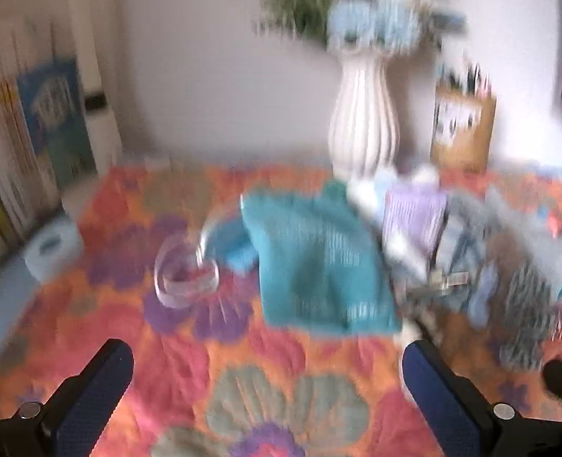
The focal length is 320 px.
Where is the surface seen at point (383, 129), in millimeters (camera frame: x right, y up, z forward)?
(116, 113, 342)

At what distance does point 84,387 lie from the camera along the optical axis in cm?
6.8

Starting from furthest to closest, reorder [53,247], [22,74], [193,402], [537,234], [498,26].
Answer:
1. [498,26]
2. [22,74]
3. [53,247]
4. [537,234]
5. [193,402]

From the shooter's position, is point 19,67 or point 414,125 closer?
point 19,67

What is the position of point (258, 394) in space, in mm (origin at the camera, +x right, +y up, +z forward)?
(-12, -97, 172)

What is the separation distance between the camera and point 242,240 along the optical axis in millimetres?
255

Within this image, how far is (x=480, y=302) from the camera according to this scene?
16.8 centimetres

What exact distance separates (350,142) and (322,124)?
0.424 ft

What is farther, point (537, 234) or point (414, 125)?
point (414, 125)

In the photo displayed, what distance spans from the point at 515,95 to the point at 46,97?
2.414ft

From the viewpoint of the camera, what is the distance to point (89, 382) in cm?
7.1

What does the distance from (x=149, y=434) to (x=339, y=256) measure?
0.156 meters

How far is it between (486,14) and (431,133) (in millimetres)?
234

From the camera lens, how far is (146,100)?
0.442 meters

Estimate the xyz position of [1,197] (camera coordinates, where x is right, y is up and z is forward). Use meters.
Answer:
(-0.357, 0.048, 0.299)

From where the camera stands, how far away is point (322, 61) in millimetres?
415

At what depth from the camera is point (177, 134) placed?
0.476m

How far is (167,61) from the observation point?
0.409 meters

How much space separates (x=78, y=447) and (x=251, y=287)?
7.62 inches

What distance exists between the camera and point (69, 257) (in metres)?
0.258

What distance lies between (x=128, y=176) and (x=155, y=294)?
0.214 m

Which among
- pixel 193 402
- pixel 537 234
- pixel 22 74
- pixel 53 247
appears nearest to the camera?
pixel 193 402

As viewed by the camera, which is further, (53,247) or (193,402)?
(53,247)
